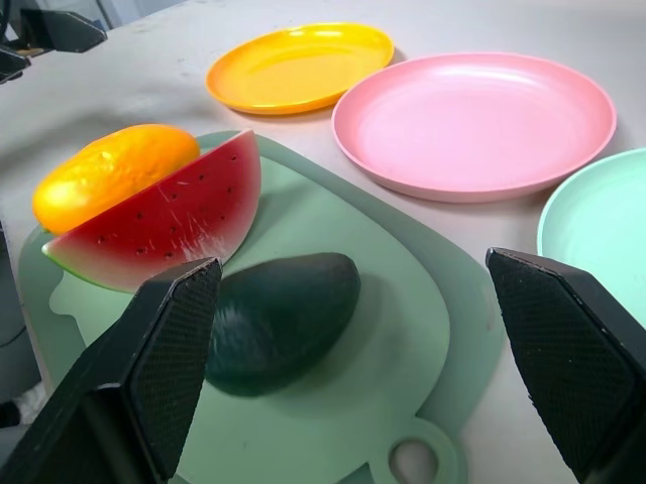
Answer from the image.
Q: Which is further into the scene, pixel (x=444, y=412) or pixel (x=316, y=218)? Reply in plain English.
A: Of the two, pixel (x=444, y=412) and pixel (x=316, y=218), the farther is pixel (x=316, y=218).
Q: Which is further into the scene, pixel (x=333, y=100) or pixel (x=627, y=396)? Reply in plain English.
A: Of the two, pixel (x=333, y=100) and pixel (x=627, y=396), the farther is pixel (x=333, y=100).
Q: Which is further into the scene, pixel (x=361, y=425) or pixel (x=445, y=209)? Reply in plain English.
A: Of the two, pixel (x=361, y=425) and pixel (x=445, y=209), the farther is pixel (x=445, y=209).
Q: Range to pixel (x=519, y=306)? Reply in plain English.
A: The camera sees pixel (x=519, y=306) at a depth of 0.09 meters.
